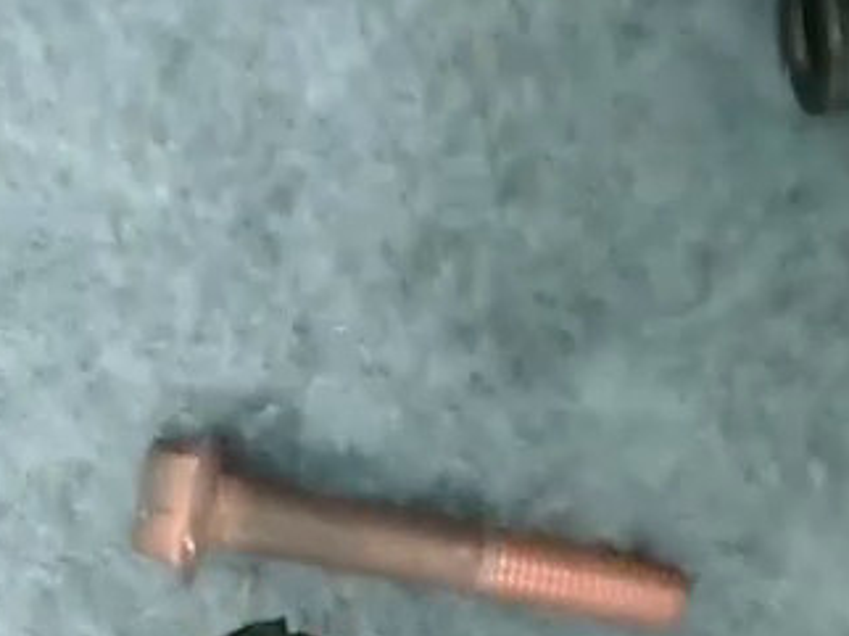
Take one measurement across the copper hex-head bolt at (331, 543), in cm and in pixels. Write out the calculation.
True size ≈ 7.4 cm
Edge pixels: (140, 492), (639, 627)
Size in pixels = √((639 − 140)² + (627 − 492)²) = 517 px
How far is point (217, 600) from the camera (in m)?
0.172
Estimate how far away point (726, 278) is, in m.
0.145
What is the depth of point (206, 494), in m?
0.149
